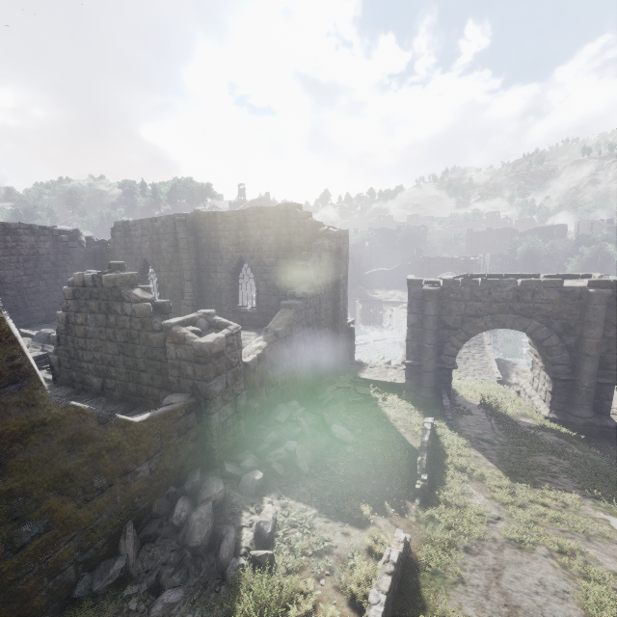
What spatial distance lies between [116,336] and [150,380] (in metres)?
1.71

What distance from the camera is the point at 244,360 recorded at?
950 cm

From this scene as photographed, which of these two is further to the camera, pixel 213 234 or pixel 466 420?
pixel 213 234

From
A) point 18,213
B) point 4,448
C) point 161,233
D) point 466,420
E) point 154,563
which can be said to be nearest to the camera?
point 4,448

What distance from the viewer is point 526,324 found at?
1212 centimetres

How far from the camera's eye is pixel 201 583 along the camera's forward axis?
17.9 ft

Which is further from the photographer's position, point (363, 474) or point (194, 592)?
point (363, 474)

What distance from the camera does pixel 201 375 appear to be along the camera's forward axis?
24.4 ft

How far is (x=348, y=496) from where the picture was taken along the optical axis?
7652 mm

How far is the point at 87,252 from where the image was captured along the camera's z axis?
23250mm

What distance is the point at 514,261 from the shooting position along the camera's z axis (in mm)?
45375

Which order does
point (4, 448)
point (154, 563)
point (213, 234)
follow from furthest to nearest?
point (213, 234) > point (154, 563) > point (4, 448)

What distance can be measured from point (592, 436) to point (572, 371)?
2.51m

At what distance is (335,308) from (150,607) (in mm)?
12741

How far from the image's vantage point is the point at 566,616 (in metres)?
4.86

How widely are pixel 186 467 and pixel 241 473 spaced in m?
1.34

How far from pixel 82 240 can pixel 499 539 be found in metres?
30.7

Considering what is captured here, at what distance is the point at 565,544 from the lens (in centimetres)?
612

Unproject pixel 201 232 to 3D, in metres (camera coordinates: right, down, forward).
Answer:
(-6.72, -4.73, 19.30)

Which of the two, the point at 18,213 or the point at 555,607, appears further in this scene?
the point at 18,213

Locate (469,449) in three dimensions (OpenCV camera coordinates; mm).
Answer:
(4899, 4285, 9359)

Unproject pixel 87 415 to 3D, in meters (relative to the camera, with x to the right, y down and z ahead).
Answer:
(-3.77, 1.82, 5.26)

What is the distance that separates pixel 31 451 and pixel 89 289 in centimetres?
592
